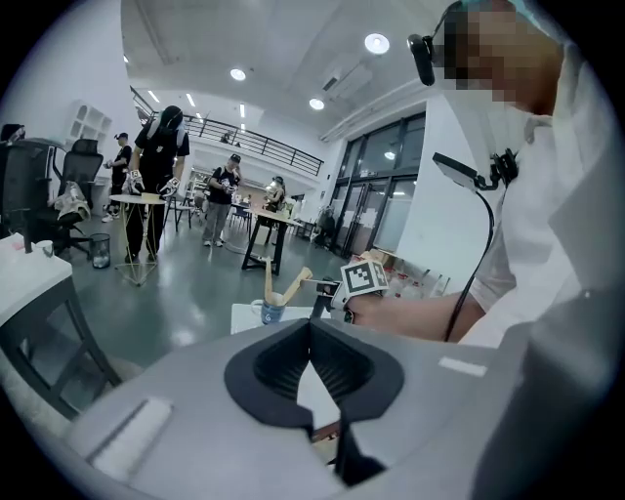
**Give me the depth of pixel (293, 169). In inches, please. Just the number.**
232.8

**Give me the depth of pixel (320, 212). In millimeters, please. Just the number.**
5606

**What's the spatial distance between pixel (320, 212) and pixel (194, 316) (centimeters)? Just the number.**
528.2

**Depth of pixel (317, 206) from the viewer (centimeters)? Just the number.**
615.2

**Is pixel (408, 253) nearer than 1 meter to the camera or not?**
nope

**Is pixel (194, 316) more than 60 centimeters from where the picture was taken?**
yep

